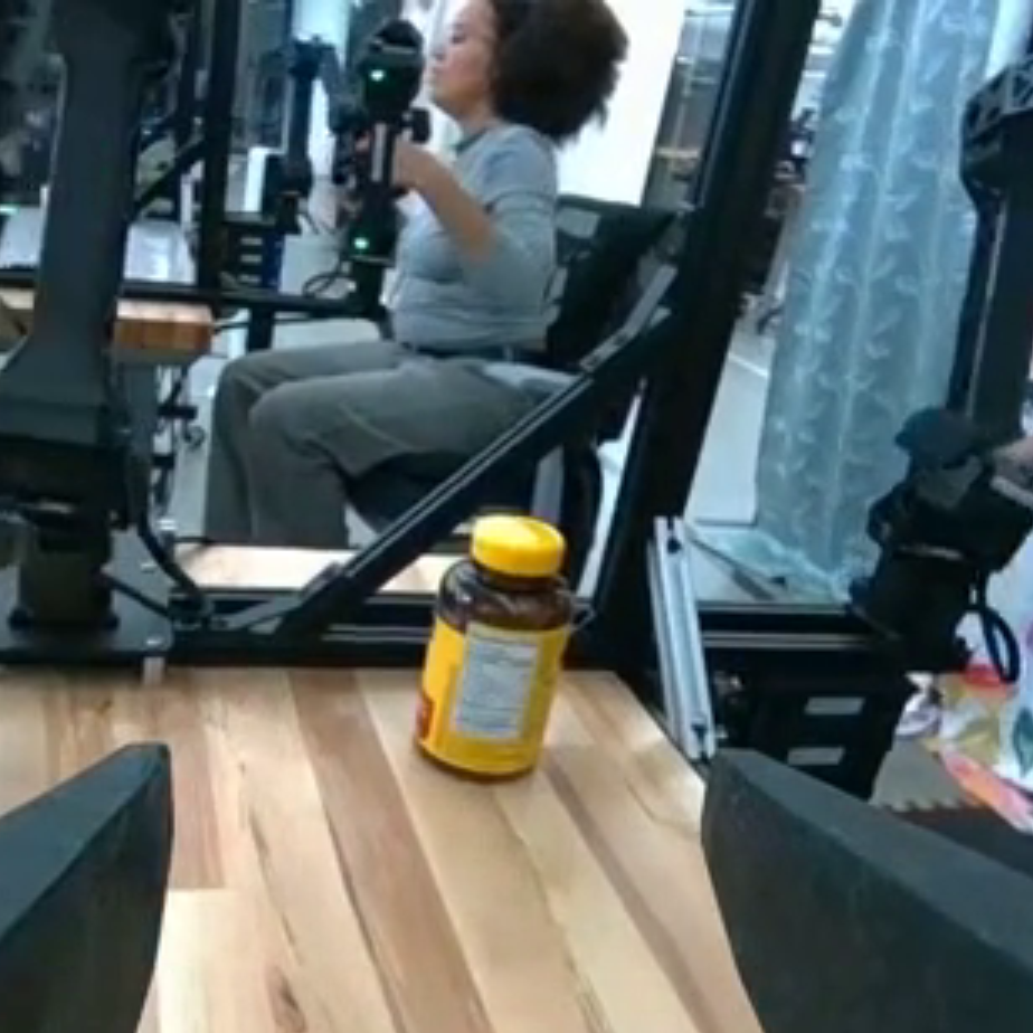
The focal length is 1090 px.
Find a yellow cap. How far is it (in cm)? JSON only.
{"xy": [514, 541], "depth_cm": 55.6}
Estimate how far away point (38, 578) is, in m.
0.634
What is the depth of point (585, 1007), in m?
0.455
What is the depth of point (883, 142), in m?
2.592
